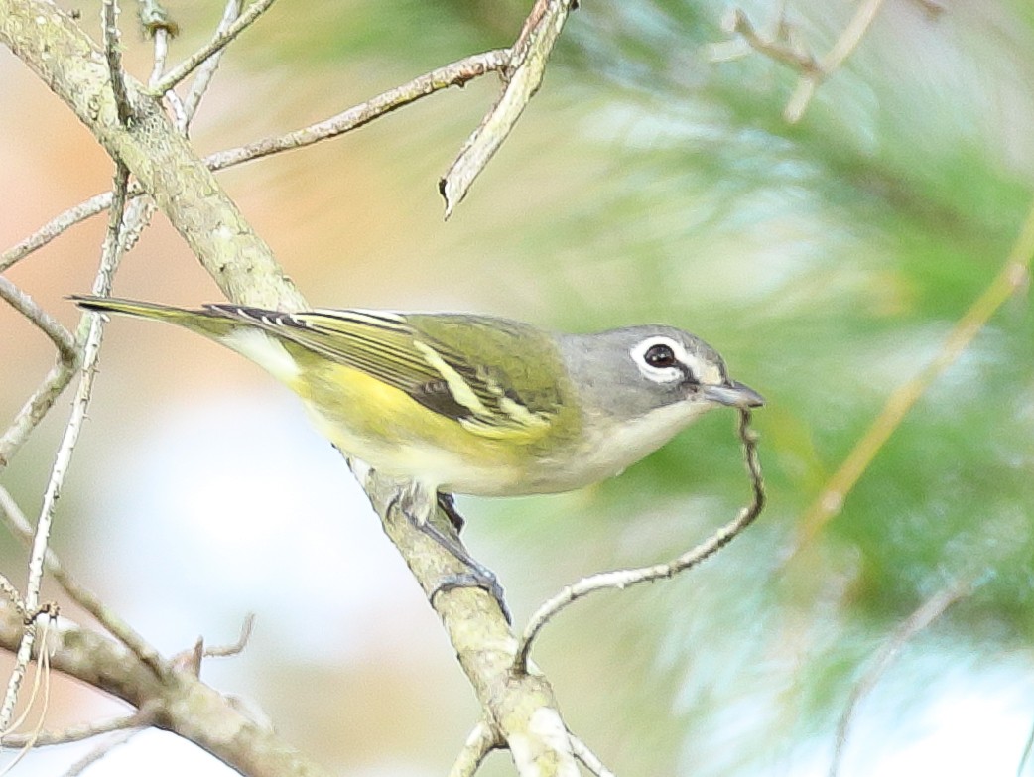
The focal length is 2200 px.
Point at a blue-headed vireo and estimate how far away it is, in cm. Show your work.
Location: (475, 389)
Endpoints: (77, 301), (760, 405)
Size in pixels = √((760 − 77)² + (405 − 301)²) = 691 px
Physical size ≈ 13.8 cm
Depth = focal length × physical size / size in pixels = 2200 × 13.8 / 691 = 43.9 cm
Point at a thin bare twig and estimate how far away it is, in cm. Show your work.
Location: (366, 108)
Endpoints: (211, 167), (507, 55)
Size in pixels = √((507 − 211)² + (167 − 55)²) = 316 px
Physical size ≈ 5.1 cm
Depth = focal length × physical size / size in pixels = 2200 × 5.1 / 316 = 35.5 cm
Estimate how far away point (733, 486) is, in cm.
44.4
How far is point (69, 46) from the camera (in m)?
0.39
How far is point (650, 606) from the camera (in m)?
0.46
